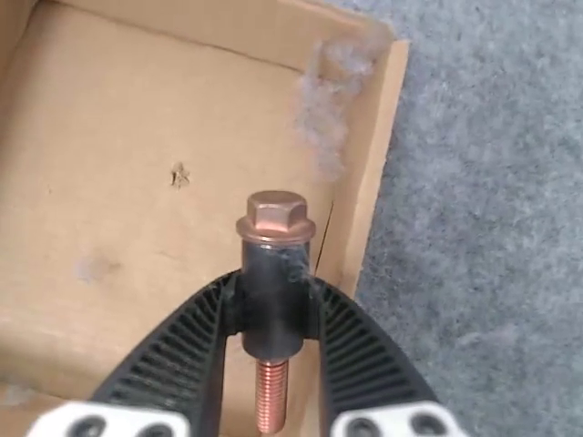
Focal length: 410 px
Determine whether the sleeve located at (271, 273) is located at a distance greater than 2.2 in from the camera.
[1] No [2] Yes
2
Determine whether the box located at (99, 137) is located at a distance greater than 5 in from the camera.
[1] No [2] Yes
2
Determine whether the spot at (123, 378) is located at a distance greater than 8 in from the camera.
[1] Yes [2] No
2
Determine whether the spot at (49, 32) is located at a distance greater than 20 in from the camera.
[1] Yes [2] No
2
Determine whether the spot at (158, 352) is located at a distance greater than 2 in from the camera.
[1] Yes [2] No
1
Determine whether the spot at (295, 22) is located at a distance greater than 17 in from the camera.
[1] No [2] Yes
1
